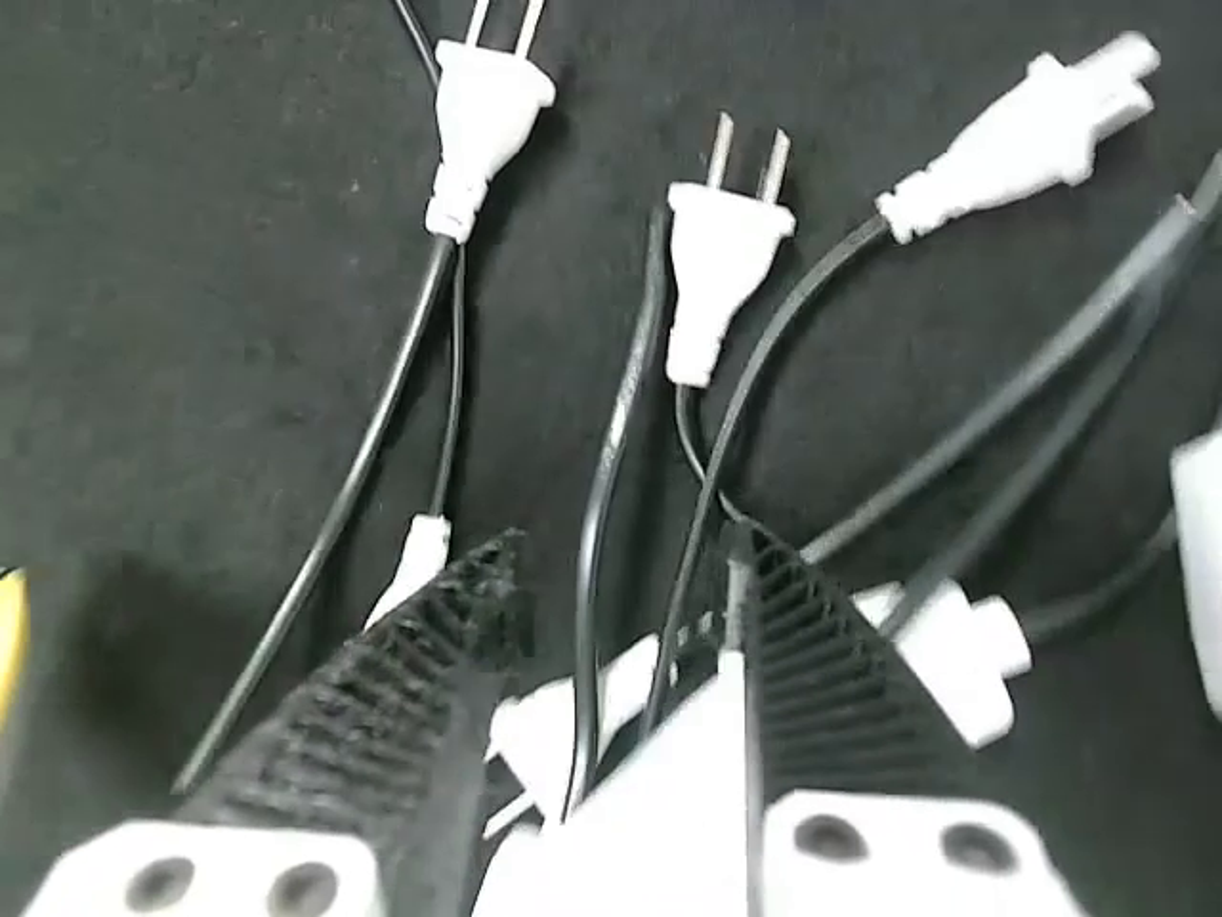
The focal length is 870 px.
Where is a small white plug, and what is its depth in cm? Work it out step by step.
Pixel: (1033, 142)
Edge pixels: (940, 226), (1147, 42)
Size in the image = sqrt((1147 - 940)^2 + (226 - 42)^2) = 277 px
True size: about 5.5 cm
Depth = focal length * true size / size in the image = 870 * 5.5 / 277 = 17.3 cm
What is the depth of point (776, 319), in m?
0.184
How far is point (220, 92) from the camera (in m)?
0.207
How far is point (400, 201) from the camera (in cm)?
19.9
